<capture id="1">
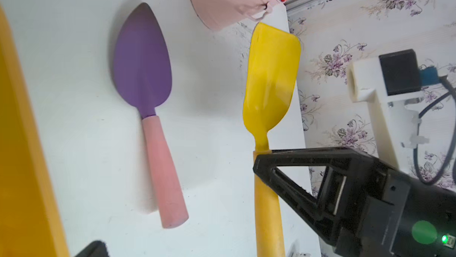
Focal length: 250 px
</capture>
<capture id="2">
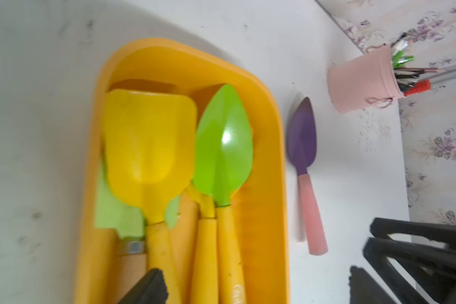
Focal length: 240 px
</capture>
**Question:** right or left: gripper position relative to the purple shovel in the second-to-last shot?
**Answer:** right

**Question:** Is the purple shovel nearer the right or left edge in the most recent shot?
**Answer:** right

